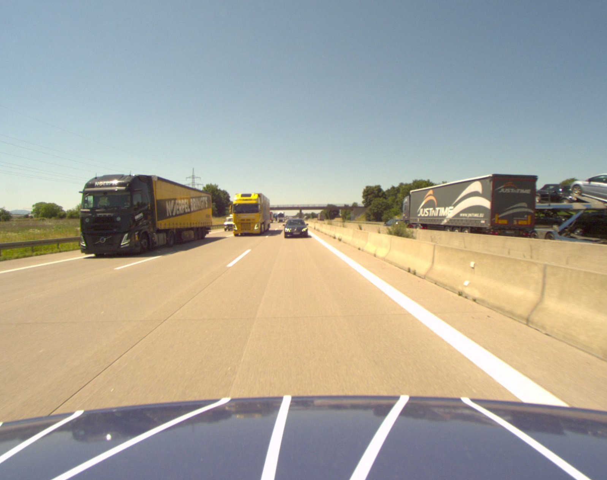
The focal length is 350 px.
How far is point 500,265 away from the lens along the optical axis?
937 cm

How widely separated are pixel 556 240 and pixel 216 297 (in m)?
18.8

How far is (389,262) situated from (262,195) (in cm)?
2378

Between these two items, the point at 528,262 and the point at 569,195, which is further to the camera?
the point at 569,195

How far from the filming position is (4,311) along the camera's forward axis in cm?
655

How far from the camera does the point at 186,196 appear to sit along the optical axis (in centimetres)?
2318

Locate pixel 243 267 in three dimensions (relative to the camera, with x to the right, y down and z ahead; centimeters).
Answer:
(-210, 91, 1181)

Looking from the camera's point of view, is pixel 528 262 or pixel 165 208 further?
pixel 165 208

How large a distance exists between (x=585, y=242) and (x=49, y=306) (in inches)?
934

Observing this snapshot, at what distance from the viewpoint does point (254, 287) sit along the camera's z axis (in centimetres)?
834

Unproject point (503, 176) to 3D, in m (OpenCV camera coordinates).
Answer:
(10.81, -3.47, 19.39)

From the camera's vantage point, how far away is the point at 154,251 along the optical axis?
723 inches

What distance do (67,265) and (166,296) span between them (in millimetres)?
8501

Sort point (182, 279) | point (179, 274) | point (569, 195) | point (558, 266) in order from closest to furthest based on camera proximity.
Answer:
point (558, 266)
point (182, 279)
point (179, 274)
point (569, 195)

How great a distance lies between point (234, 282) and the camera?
29.9ft

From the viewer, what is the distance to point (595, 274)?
261 inches

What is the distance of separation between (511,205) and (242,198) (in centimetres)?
2055

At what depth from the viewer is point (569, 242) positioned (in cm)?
2066

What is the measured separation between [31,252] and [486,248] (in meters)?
20.3

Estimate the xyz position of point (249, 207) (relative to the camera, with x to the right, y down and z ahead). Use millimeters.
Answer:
(-5335, -3086, 32697)

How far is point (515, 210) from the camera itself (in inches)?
724

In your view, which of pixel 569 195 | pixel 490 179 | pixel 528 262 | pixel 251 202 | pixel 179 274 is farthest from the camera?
pixel 251 202

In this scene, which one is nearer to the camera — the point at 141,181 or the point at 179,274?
the point at 179,274
